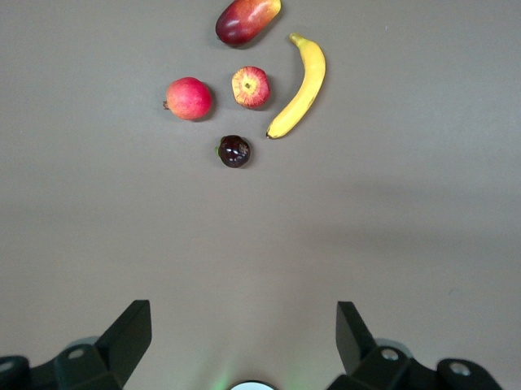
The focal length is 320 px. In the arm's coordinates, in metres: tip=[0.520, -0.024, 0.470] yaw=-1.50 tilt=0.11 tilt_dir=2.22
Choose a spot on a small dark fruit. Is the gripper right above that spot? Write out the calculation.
Small dark fruit: at (234, 150)
Where the gripper would land: (279, 194)
Gap right in the image ≈ -0.080 m
Gap up in the image ≈ 0.089 m
Image right, in the arm's axes = (cos(yaw), sin(yaw)) = (cos(-1.50), sin(-1.50)) = (0.071, -0.997)
Image up, in the arm's axes = (-sin(yaw), cos(yaw)) = (0.997, 0.071)
Move = gap right · image right + gap up · image up = -0.080 · (0.071, -0.997) + 0.089 · (0.997, 0.071) = (0.083, 0.086) m
Goal = tip + move = (0.520, -0.024) + (0.083, 0.086) = (0.603, 0.062) m
Length of the move = √(0.083² + 0.086²) = 0.120 m
Lined up (within 0.02 m)? 0.120 ≥ 0.02, so no
